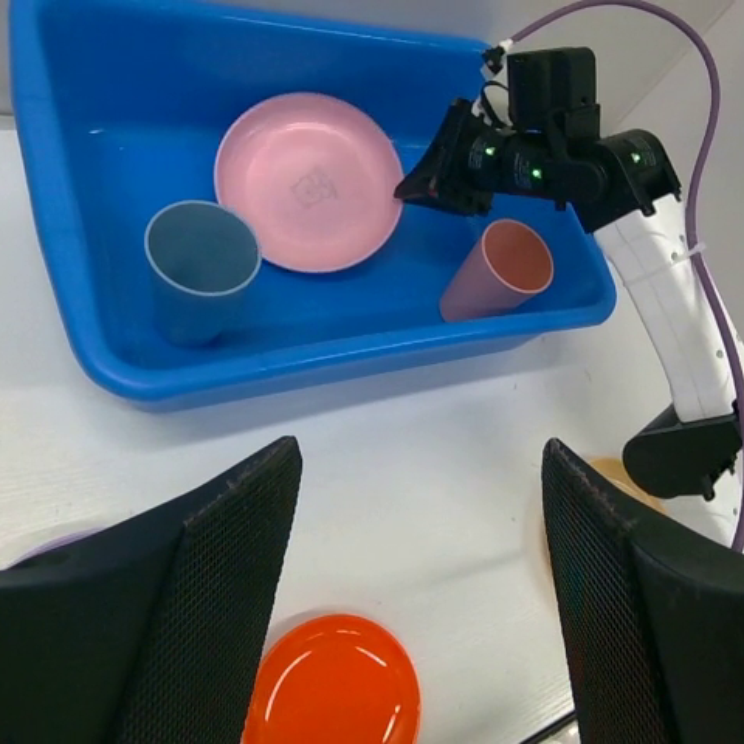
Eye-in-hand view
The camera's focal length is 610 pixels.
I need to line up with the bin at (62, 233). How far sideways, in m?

It's 0.259 m to the left.

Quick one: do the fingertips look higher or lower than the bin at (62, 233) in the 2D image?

The fingertips are lower in the 2D image.

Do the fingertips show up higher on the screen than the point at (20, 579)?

Yes.

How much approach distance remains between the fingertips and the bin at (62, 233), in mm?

259 mm from the fingertips.

